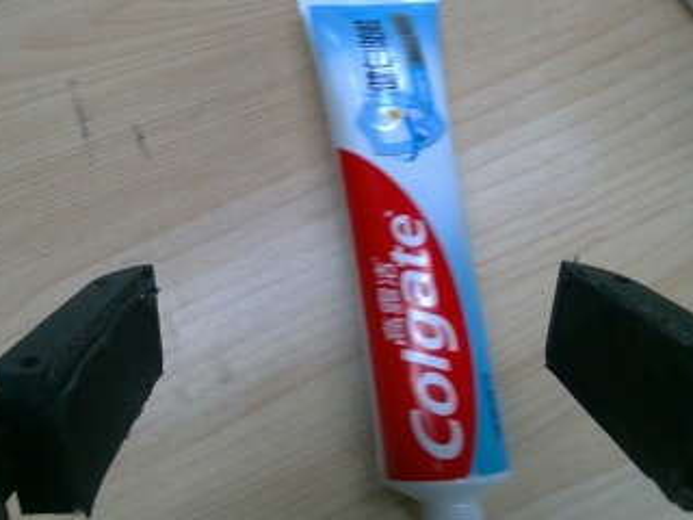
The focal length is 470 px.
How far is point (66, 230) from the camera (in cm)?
18.5
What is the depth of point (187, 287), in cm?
17.7
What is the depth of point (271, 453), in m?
0.162
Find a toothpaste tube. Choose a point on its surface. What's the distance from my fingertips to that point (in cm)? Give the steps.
Where the fingertips would meet: pixel (345, 291), depth ~ 11.4 cm
Toothpaste tube: pixel (373, 37), depth ~ 17.8 cm
Forward = object depth - fingertip depth = 17.8 - 11.4 = 6.4 cm
Right of the fingertips ~ 1.6 cm
Down from the fingertips ~ -9.2 cm
Straight-line distance = sqrt(forward**2 + right**2 + down**2) = sqrt(6.4**2 + 1.6**2 + (-9.2)**2) = 11.3 cm
